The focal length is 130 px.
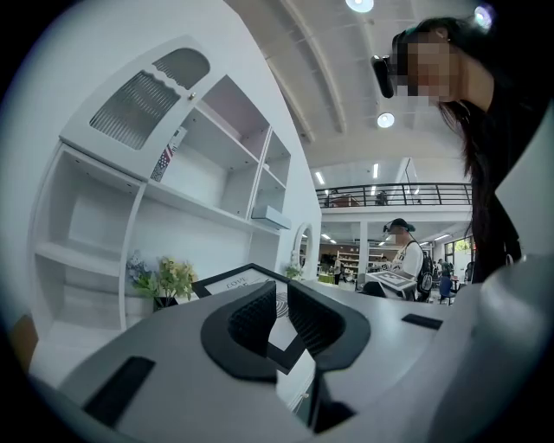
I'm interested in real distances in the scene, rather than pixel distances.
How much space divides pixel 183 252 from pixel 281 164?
2.926ft

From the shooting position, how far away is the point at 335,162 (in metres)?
4.652

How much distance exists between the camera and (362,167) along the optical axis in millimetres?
4756

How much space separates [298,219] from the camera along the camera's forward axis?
1.673 m

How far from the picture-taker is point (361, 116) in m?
3.453

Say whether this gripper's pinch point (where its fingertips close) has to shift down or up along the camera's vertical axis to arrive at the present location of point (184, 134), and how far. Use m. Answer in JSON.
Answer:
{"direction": "up", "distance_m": 0.389}

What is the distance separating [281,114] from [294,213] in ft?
4.209

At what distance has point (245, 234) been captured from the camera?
89.7cm

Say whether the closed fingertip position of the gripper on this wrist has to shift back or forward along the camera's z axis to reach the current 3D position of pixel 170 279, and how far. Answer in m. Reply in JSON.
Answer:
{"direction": "forward", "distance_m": 0.311}

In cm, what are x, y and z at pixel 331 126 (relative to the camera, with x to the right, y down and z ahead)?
(199.2, -363.2, 424.5)

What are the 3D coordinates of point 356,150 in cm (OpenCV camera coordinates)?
(299.2, -274.9, 433.2)

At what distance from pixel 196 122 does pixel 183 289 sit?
722 mm

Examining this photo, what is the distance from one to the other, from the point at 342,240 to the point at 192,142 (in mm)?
6014

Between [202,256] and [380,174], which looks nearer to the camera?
[202,256]

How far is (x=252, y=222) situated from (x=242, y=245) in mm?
326

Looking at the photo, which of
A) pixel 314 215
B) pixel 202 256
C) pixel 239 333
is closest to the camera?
pixel 239 333

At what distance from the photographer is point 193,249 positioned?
0.585 metres

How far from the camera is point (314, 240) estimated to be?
2216 millimetres

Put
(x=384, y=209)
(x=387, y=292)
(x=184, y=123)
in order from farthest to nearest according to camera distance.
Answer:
(x=384, y=209) > (x=184, y=123) > (x=387, y=292)

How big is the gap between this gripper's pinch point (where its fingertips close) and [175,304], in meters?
0.580

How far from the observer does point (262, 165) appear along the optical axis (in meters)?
0.683

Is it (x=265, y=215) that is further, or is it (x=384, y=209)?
(x=384, y=209)

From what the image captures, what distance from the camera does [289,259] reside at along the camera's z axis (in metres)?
1.453

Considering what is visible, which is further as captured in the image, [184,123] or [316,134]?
[316,134]

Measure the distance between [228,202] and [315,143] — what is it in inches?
230.96

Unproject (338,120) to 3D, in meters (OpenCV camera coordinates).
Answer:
(2.197, -3.704, 3.919)

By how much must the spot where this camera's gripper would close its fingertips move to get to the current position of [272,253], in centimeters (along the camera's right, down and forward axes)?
(-5.6, 16.5, 71.5)
